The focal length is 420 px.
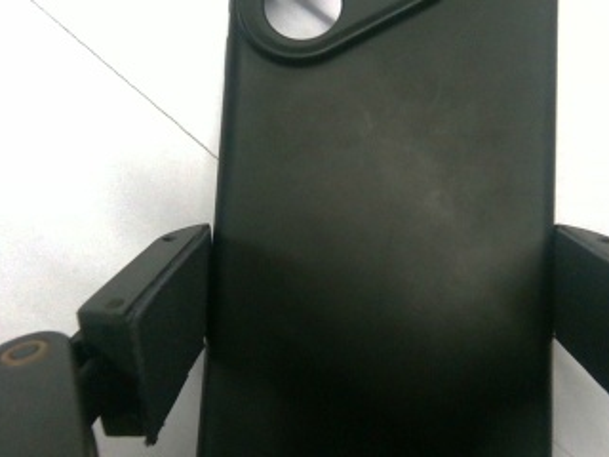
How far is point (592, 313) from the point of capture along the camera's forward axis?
0.230ft

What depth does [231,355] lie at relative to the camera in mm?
87

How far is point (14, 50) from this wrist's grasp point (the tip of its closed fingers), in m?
0.106

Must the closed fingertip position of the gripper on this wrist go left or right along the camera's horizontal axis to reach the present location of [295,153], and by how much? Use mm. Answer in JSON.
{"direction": "left", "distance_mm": 20}

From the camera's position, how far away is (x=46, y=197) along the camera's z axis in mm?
109

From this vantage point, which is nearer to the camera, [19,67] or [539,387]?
[539,387]

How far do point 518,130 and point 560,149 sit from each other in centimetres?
2.3

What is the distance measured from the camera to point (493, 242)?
3.18 inches

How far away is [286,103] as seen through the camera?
0.288 feet

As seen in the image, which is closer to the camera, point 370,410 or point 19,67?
point 370,410

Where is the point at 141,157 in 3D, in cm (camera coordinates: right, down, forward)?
(-4.0, -1.8, 10.7)

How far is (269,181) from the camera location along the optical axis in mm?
88

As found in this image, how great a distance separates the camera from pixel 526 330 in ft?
0.260

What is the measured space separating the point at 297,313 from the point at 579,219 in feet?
0.232

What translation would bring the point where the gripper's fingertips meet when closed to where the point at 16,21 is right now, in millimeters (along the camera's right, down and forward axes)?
(-92, -59, 1)

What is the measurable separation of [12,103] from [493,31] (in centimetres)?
11.7

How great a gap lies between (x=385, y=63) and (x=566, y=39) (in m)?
0.051

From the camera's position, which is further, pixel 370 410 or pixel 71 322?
pixel 71 322

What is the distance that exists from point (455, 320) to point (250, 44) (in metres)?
0.072

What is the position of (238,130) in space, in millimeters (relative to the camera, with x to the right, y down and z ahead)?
(-14, -21, 89)

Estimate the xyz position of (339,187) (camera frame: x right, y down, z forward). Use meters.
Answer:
(0.007, -0.008, 0.085)

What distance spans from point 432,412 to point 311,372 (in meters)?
0.026

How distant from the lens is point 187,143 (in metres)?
0.106

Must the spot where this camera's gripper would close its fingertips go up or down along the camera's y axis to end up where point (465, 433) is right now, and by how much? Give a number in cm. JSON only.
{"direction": "down", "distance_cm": 3.5}

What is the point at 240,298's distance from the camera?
87 mm
